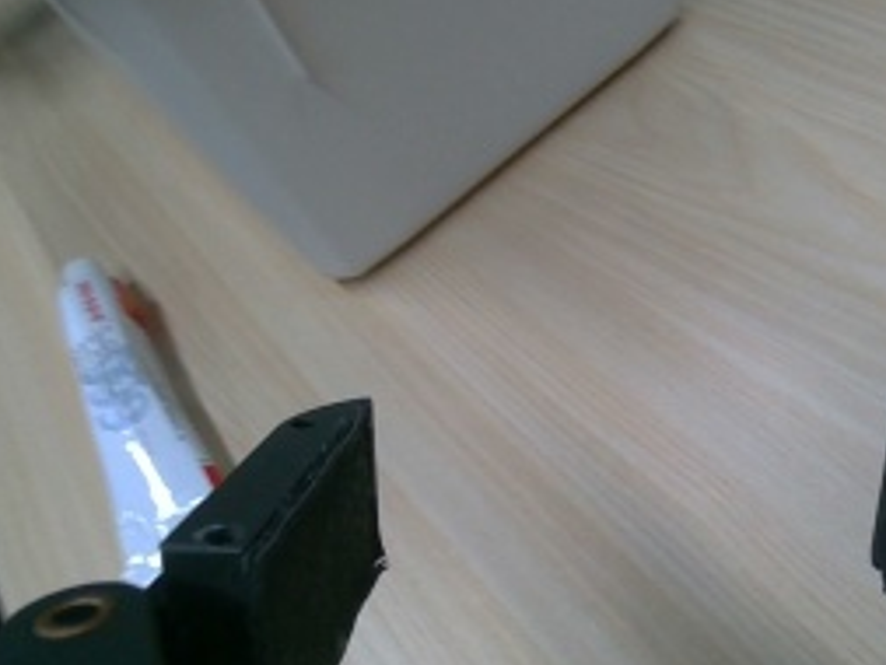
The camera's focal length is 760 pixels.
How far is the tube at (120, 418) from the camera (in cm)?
21.5
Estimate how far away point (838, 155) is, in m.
0.213
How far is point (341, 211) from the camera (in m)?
0.215
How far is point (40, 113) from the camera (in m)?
0.373
